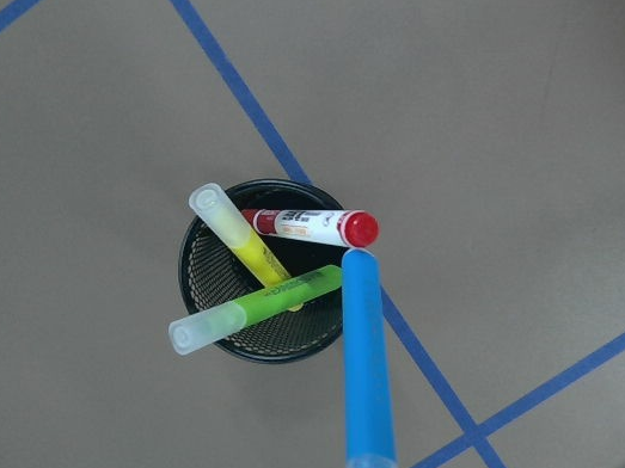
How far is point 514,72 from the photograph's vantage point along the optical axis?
1.108ft

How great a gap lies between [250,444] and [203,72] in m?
0.247

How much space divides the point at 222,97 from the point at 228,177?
0.165ft

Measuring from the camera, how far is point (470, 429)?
36.3 centimetres

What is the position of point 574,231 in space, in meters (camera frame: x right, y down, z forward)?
(0.166, -0.002, 0.345)

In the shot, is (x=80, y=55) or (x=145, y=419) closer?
(x=80, y=55)

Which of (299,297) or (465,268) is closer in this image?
(299,297)

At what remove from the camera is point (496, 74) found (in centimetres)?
33.8

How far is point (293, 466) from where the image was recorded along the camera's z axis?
0.372 m

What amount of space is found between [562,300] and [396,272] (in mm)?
108

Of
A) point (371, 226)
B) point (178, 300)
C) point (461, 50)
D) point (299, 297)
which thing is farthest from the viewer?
point (178, 300)

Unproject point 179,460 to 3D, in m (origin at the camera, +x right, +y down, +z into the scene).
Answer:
(-0.090, 0.154, 0.377)

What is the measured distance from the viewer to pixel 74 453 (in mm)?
382

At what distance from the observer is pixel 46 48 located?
354 mm

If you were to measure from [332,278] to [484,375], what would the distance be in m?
0.123

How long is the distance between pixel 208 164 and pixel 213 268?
0.258 ft

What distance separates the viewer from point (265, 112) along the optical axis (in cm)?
35.0

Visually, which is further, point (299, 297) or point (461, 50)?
point (461, 50)

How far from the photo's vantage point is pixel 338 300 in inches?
12.87

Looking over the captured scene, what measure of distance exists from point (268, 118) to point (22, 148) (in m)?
0.161

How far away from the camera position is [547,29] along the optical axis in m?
0.334

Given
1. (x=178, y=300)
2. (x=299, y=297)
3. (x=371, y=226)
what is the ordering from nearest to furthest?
(x=371, y=226) < (x=299, y=297) < (x=178, y=300)

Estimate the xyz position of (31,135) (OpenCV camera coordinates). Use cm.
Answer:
(-18.1, -6.4, 36.0)
